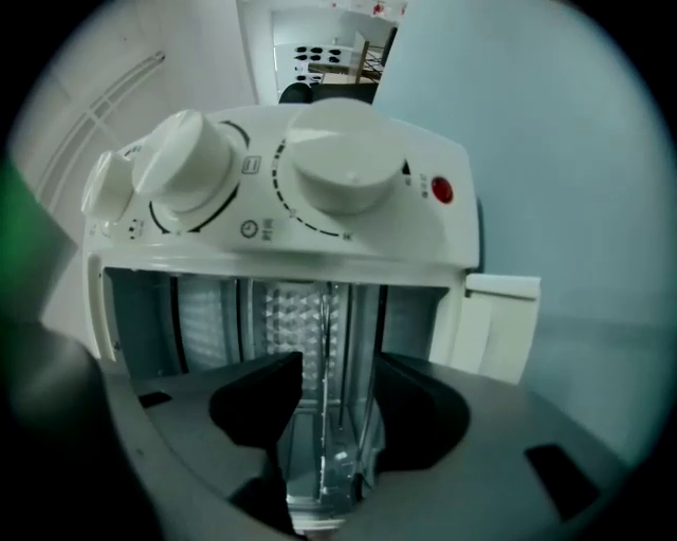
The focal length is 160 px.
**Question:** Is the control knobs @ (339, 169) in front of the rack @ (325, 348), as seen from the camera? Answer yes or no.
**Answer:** Yes.

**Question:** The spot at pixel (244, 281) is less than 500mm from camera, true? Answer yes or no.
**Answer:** Yes.

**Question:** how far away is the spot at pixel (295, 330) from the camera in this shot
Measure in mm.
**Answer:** 300mm.

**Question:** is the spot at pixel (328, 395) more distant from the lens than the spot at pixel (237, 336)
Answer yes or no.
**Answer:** Yes.

